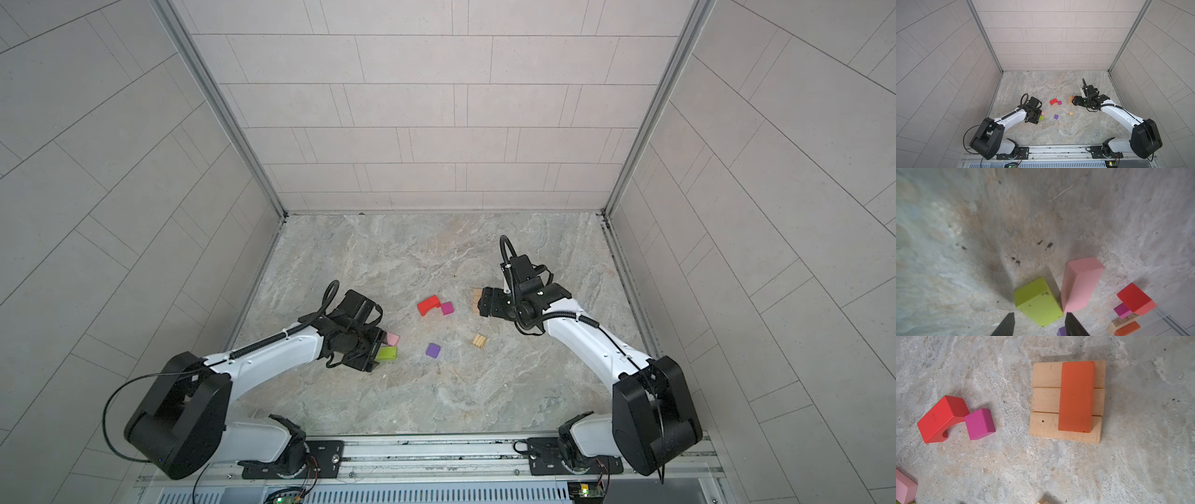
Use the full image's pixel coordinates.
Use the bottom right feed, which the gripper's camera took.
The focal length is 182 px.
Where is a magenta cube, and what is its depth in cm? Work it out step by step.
Location: (979, 423)
Edges: (975, 411), (983, 437)
Apparent span = √((983 − 975)² + (437 − 411)²) = 27 px
True span ≈ 3.2 cm
Depth = focal length × true span ÷ apparent span = 182 × 3.2 ÷ 27 = 21.6 cm
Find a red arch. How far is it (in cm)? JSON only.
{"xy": [938, 418], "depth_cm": 22.7}
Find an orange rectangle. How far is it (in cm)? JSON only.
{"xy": [1075, 396], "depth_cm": 16.7}
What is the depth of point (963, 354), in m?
0.250
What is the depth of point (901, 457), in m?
0.297
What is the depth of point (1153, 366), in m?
0.170
